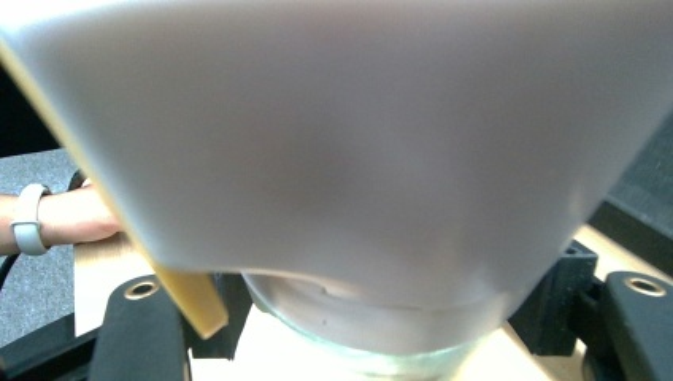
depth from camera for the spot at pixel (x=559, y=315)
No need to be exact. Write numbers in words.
eight centimetres
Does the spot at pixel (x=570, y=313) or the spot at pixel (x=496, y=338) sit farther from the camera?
the spot at pixel (x=496, y=338)
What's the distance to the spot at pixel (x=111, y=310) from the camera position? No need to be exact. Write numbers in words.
six centimetres
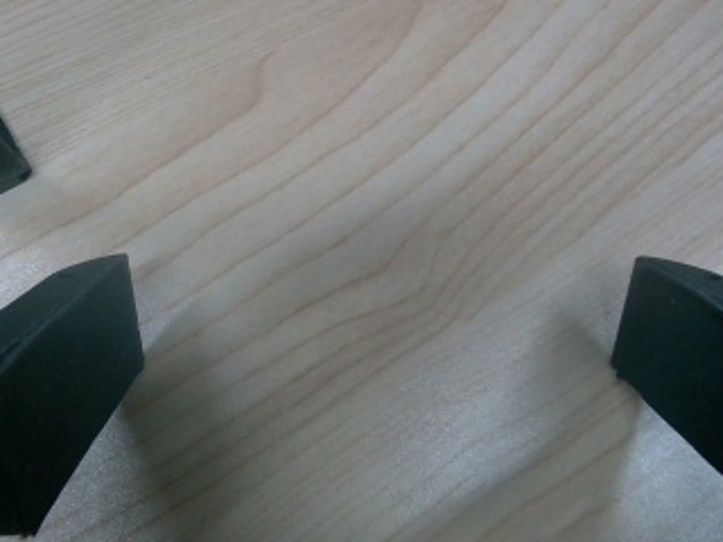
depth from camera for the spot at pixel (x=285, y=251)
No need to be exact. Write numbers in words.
thirteen centimetres
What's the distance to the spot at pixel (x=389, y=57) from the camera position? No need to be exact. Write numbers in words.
sixteen centimetres
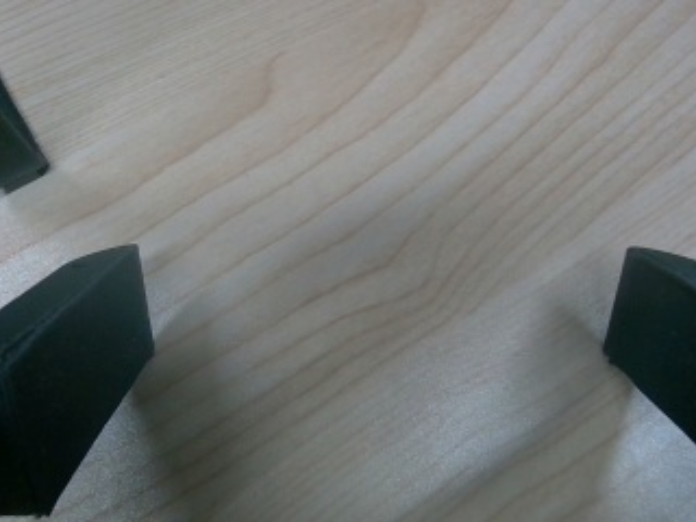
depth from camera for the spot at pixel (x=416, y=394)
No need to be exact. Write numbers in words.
twelve centimetres
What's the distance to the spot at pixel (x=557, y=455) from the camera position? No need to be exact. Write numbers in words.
eleven centimetres
